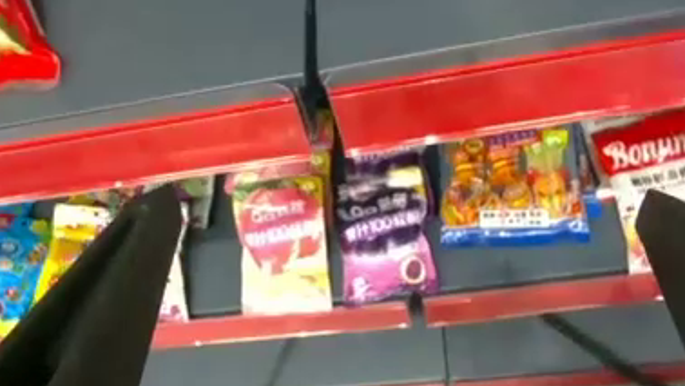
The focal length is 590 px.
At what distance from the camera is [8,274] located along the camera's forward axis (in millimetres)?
807

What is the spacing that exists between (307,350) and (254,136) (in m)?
0.798

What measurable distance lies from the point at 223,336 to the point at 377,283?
211 millimetres

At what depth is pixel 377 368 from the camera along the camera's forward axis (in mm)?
1021

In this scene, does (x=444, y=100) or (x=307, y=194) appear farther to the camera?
(x=307, y=194)

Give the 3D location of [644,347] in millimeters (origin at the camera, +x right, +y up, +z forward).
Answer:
(495, -253, 937)

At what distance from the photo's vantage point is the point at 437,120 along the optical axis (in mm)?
306

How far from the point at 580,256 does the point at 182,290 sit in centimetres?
46.4

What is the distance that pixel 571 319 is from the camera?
97.5 cm

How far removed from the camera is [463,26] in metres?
0.296

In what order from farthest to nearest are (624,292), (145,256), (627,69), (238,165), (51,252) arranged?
(51,252) > (624,292) > (238,165) > (627,69) > (145,256)

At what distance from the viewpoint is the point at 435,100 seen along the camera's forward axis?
0.300 meters

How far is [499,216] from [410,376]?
1.539 feet

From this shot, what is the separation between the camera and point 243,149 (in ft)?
1.089

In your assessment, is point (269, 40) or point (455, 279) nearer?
point (269, 40)

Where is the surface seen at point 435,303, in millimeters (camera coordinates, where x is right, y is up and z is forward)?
(104, -125, 654)

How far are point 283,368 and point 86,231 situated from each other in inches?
17.23

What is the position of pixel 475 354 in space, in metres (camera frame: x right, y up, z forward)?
(0.229, -0.278, 0.995)

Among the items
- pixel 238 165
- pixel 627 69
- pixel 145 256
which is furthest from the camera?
pixel 238 165

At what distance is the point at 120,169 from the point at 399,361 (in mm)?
768

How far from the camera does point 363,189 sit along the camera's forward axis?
2.339 feet

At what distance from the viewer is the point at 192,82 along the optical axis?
326 mm

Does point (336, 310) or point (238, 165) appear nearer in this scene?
point (238, 165)
